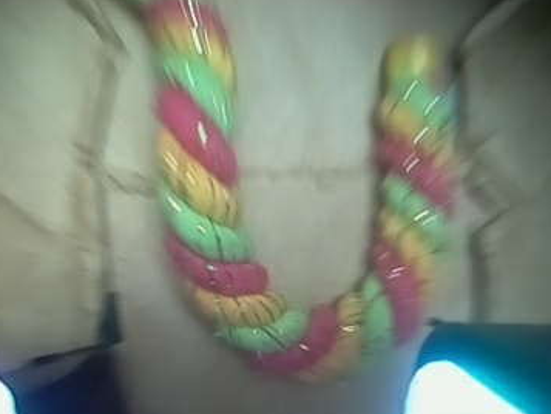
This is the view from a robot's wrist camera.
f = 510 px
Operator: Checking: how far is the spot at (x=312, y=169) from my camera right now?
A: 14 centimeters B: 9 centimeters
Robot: A
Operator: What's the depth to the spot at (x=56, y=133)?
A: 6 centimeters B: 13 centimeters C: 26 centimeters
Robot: B
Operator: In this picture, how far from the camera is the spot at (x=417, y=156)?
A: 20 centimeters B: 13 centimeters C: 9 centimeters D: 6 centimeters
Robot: B
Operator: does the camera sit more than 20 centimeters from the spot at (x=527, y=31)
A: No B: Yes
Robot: A
